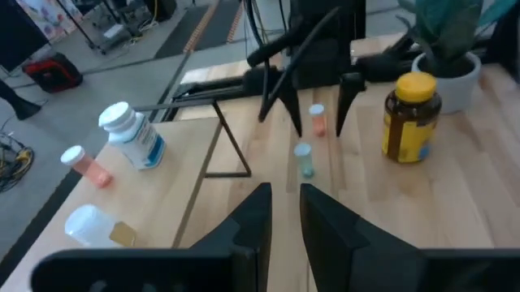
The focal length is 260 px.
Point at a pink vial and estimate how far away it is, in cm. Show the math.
Position in the image: (76, 159)
Opposite edges: (82, 174), (93, 158)
Span in pixels = √((93 − 82)² + (174 − 158)²) = 19 px
Physical span ≈ 2.4 cm
Depth = focal length × physical span / span in pixels = 260 × 2.4 / 19 = 32.8 cm
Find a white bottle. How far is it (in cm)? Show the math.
Position in the image: (134, 137)
Opposite edges: (105, 109), (160, 159)
Span in pixels = √((160 − 105)² + (159 − 109)²) = 74 px
Physical span ≈ 9.1 cm
Depth = focal length × physical span / span in pixels = 260 × 9.1 / 74 = 32.0 cm
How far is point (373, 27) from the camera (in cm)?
240.6
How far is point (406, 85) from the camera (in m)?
0.345
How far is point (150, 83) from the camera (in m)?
2.742
